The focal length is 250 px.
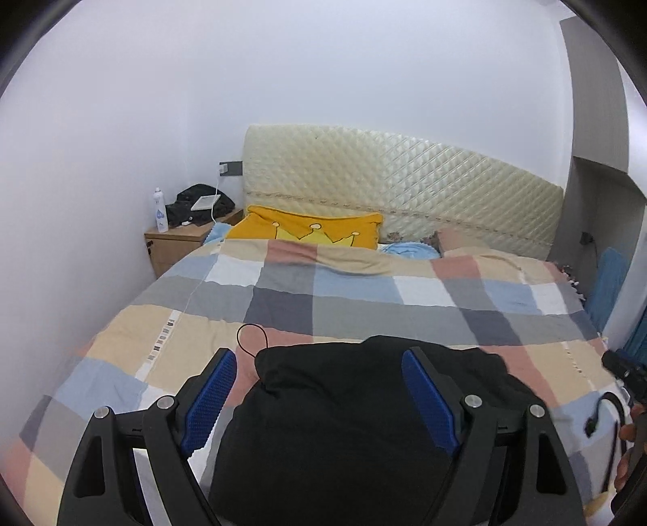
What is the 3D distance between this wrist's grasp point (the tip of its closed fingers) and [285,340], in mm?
456

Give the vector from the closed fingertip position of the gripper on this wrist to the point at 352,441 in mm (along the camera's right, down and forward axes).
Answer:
(35, 136, 96)

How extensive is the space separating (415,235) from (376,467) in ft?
3.596

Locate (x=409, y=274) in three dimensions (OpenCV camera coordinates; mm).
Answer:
(318, -26, 848)

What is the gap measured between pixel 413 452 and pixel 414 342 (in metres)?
0.186

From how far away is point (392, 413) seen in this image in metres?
0.249

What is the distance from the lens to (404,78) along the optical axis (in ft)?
2.762

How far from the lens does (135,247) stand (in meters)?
1.024

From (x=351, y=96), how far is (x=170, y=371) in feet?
4.215

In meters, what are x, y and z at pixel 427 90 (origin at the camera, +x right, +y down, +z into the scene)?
(0.518, -0.925, 0.849)

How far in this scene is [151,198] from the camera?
3.493 feet

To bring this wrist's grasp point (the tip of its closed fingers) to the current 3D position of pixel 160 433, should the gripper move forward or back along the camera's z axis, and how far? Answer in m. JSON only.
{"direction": "back", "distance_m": 0.075}

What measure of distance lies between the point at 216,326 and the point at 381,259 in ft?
1.975

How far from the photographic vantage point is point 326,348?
359 mm

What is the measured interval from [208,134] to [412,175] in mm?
1141

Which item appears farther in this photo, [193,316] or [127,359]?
[193,316]

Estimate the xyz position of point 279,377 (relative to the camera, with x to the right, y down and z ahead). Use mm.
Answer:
(-57, 135, 334)

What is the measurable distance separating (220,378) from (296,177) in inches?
45.31

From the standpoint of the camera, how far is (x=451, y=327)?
2.045 ft

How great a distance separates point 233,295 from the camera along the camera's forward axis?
69.4cm

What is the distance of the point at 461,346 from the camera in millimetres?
563

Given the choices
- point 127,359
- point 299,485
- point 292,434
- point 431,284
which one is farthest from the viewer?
point 431,284

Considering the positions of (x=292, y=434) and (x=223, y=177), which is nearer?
(x=292, y=434)

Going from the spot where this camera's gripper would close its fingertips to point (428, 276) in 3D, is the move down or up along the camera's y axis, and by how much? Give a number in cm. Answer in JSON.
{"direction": "up", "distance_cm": 5.5}

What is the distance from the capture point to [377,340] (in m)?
0.355

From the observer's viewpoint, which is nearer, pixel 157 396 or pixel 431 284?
pixel 157 396

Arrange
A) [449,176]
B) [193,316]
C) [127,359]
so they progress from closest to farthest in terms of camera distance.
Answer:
1. [127,359]
2. [193,316]
3. [449,176]
